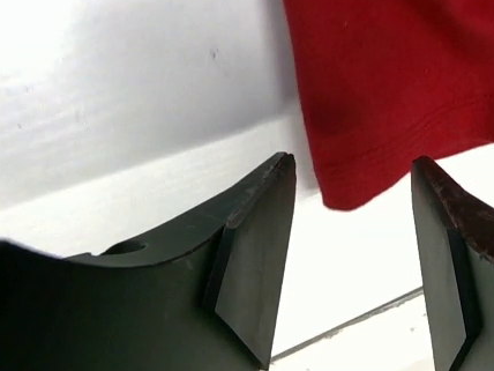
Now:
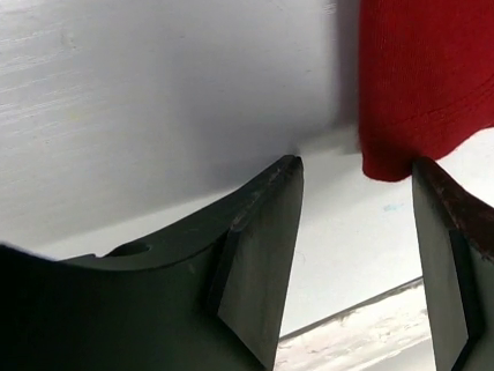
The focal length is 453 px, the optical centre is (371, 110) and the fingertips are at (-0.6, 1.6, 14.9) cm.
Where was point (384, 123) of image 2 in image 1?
[333, 162]
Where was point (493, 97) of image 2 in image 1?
[427, 135]
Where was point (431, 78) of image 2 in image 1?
[365, 124]
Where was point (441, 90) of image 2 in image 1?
[377, 133]
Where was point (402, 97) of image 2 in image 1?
[344, 140]
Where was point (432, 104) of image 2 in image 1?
[370, 145]
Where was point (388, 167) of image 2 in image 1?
[340, 198]
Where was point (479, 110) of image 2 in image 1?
[415, 147]
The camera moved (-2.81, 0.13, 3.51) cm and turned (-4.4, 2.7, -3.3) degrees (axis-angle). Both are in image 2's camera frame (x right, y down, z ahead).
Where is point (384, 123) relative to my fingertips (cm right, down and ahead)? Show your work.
Same point in image 1: (333, 162)
Lens distortion: small
With the camera's turn undone = (333, 162) rotated by (4.4, -2.7, 3.3) degrees = (310, 124)
Parallax in x = 310 − 384 = -74 px
Pixels from centre = 310 − 371 = -61 px
Depth = (focal length × move right − pixels from centre × move ahead) ÷ parallax = (453 × (-2.81) − (-61) × 3.51) ÷ (-74) = (-1272.93 − (-214.11)) ÷ (-74) = -1058.82 ÷ (-74) = 14.3 cm
Right of the camera = (x − centre x) × depth ÷ focal length = (384 − 371) × 14.3 ÷ 453 = 0.4 cm
Down from the camera = (y − centre y) × depth ÷ focal length = (123 − 110) × 14.3 ÷ 453 = 0.4 cm
From the fingertips = (right, down, depth) − fingertips = (0.4, 0.4, 14.3) − (-0.6, 1.6, 14.9) = (1.0, -1.2, -0.6) cm
Is that point where the fingertips would close? maybe
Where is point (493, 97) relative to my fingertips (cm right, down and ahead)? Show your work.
Same point in image 1: (427, 135)
Lens distortion: small
With the camera's turn undone = (427, 135) rotated by (4.4, -2.7, 3.3) degrees = (405, 103)
Parallax in x = 405 − 493 = -88 px
Pixels from centre = 405 − 371 = 34 px
Depth = (focal length × move right − pixels from centre × move ahead) ÷ parallax = (453 × (-2.81) − 34 × 3.51) ÷ (-88) = (-1272.93 − 119.34) ÷ (-88) = -1392.27 ÷ (-88) = 15.8 cm
Right of the camera = (x − centre x) × depth ÷ focal length = (493 − 371) × 15.8 ÷ 453 = 4.3 cm
Down from the camera = (y − centre y) × depth ÷ focal length = (97 − 110) × 15.8 ÷ 453 = -0.5 cm
From the fingertips = (right, down, depth) − fingertips = (4.3, -0.5, 15.8) − (-0.6, 1.6, 14.9) = (4.9, -2.1, 0.9) cm
Is that point where the fingertips would close? no
